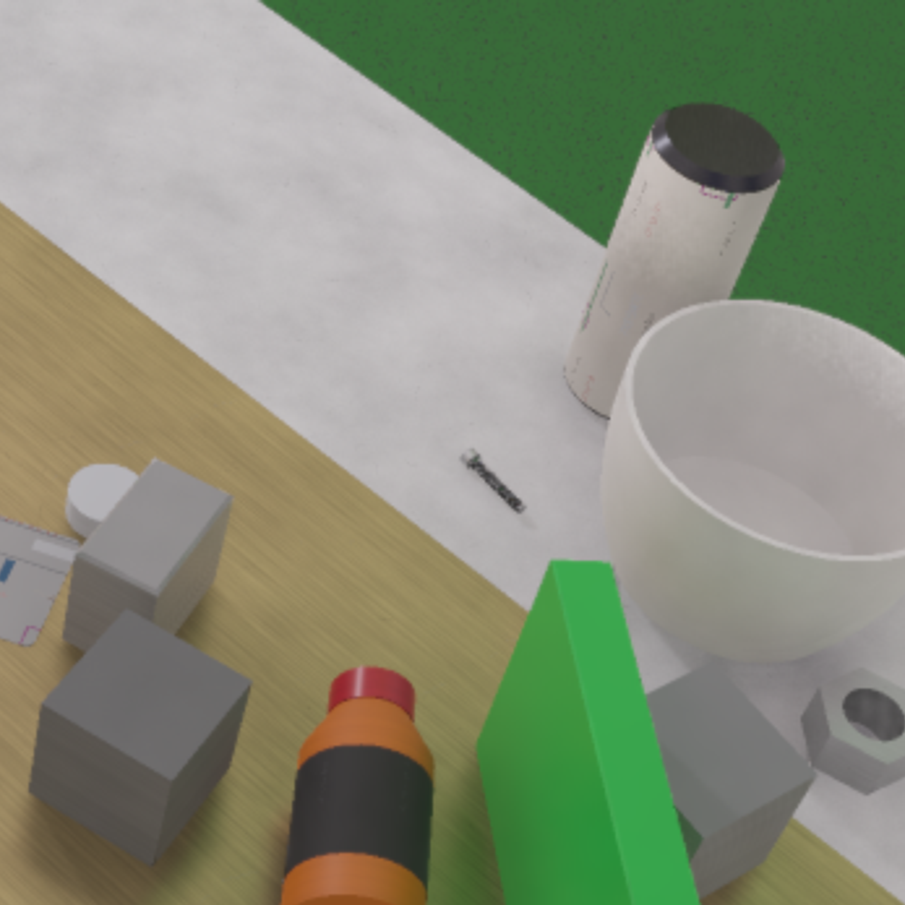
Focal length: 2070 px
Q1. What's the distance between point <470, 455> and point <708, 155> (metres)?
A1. 0.15

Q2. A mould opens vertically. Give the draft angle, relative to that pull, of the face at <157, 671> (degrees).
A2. 90

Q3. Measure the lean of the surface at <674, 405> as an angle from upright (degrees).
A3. 14

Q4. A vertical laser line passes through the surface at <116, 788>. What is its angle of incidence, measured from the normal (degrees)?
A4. 90

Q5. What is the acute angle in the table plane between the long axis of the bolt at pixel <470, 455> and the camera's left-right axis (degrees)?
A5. 49

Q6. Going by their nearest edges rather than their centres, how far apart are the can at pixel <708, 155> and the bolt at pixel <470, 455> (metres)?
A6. 0.06

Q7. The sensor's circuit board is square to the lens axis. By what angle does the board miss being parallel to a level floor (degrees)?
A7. 46

